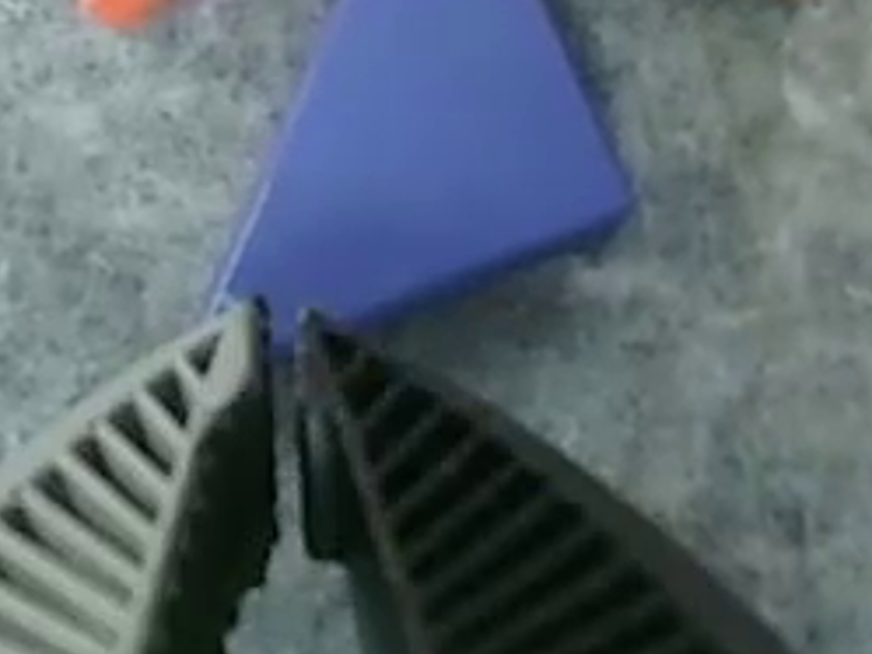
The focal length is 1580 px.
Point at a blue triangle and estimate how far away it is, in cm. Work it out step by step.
Position in the image: (446, 159)
Endpoints: (317, 50), (627, 180)
Size in the image = √((627 - 317)² + (180 - 50)²) = 336 px
True size ≈ 3.2 cm
Depth = focal length × true size / size in the image = 1580 × 3.2 / 336 = 15.0 cm
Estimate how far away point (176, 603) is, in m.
0.098
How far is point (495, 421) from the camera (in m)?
0.115
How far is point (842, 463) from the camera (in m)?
0.154
